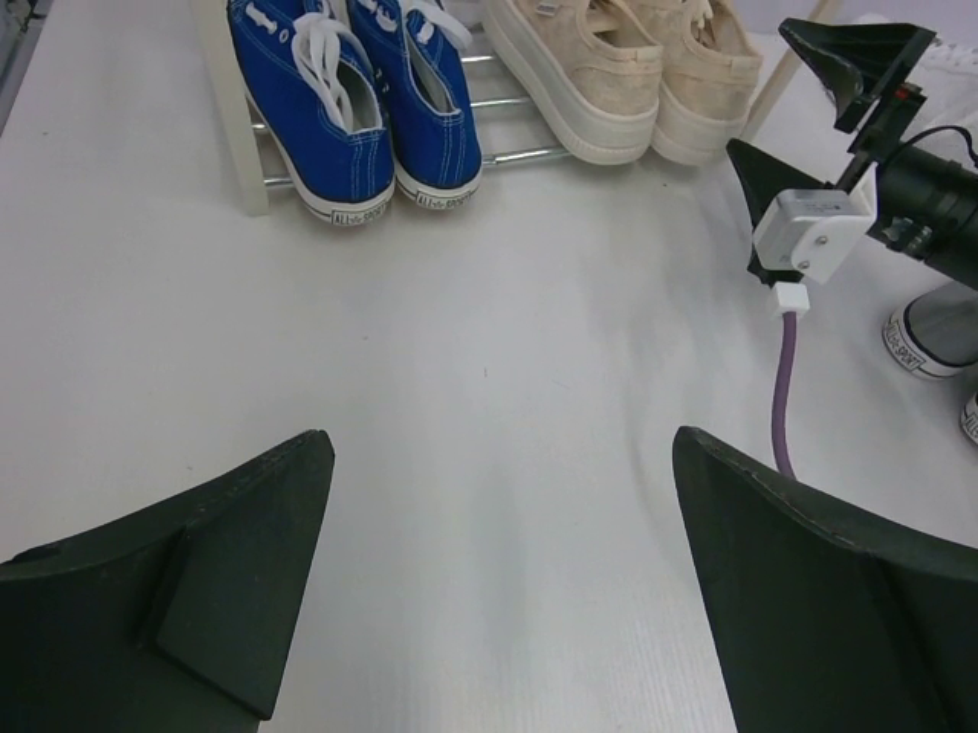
To be level with the beige sneaker at pixel x=592, y=84, the gripper must still advance 36.3 centimetres.
To line the gripper up with the beige sneaker at pixel x=592, y=84, it needs to move 6.6 centimetres right.
